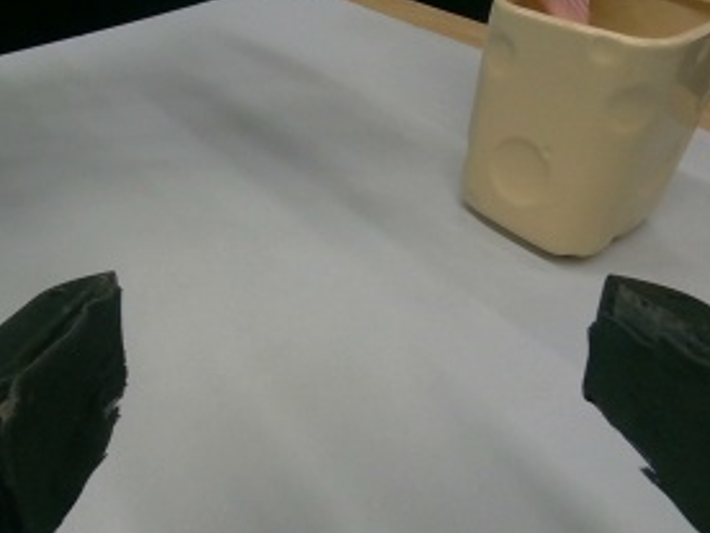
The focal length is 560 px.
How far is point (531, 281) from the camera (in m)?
0.266
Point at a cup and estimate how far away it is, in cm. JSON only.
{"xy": [590, 132], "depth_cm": 22.5}
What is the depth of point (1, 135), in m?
0.393
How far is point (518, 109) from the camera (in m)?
0.246
